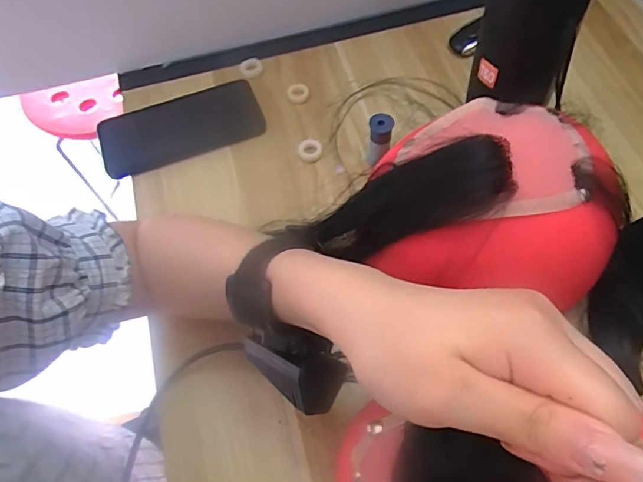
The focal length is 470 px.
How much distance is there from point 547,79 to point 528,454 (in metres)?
0.296

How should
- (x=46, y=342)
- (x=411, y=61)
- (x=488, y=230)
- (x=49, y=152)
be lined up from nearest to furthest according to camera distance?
1. (x=46, y=342)
2. (x=488, y=230)
3. (x=411, y=61)
4. (x=49, y=152)

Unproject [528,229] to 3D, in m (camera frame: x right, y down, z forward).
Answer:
(0.131, -0.007, 0.295)

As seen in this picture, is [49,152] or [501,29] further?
[49,152]

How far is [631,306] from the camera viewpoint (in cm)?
37.2

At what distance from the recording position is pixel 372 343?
19.2cm

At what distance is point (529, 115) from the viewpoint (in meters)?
0.324

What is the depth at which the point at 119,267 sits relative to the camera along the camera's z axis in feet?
1.021

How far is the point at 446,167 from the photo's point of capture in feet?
1.008

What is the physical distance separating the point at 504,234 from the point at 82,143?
0.916 m

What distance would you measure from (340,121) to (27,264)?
327 mm

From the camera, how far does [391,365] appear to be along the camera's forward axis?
0.587 feet

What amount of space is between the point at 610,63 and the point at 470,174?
327 millimetres

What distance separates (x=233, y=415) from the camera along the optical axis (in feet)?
1.170

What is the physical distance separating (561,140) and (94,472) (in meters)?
0.360

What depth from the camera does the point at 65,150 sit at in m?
0.987

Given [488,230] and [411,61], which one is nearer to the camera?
[488,230]

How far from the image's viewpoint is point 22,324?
25.1 centimetres

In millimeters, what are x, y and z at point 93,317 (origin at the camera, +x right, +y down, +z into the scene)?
(-141, 47, 294)

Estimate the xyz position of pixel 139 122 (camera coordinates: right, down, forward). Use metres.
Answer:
(-0.188, -0.122, 0.497)

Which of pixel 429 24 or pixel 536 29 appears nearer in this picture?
pixel 536 29

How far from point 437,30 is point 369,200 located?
31.4cm

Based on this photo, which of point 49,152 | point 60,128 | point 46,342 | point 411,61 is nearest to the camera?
point 46,342
